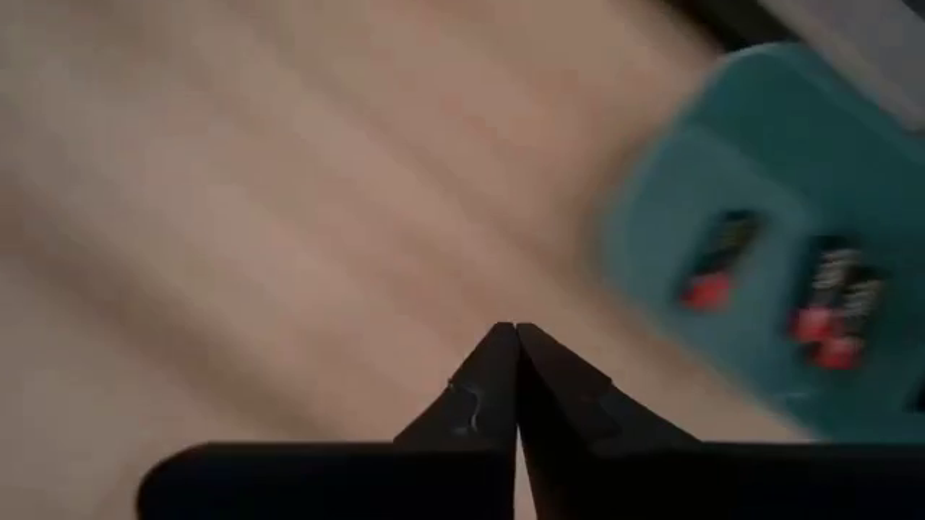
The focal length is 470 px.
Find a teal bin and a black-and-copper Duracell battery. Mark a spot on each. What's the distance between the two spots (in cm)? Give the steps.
Teal bin: pixel (778, 146), depth ≈ 20.3 cm
Black-and-copper Duracell battery: pixel (733, 231), depth ≈ 21.6 cm
Difference in the image plane ≈ 3.8 cm
Depth difference = 21.6 − 20.3 = 1.3 cm
Distance = √(difference in the image plane² + depth difference²) = √(3.8² + 1.3²) = 4.0 cm
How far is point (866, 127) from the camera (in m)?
0.171
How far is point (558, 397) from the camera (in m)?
0.069
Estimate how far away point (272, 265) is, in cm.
20.9
